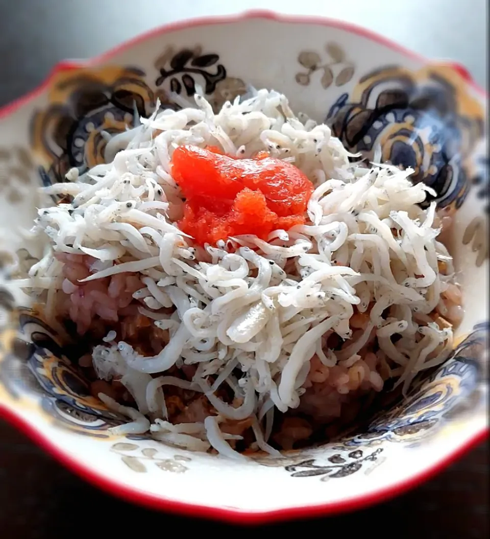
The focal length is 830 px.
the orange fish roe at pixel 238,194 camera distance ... 18.6 cm
